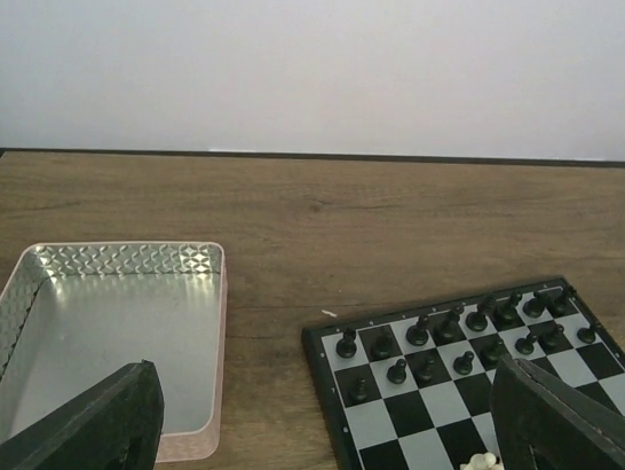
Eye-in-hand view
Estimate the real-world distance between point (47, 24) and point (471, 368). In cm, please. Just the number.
54.6
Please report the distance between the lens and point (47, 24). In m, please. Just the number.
0.478
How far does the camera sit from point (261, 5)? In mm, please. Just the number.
475
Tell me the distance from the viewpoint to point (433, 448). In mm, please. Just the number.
333
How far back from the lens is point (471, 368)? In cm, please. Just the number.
37.4
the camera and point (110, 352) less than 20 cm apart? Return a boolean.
false
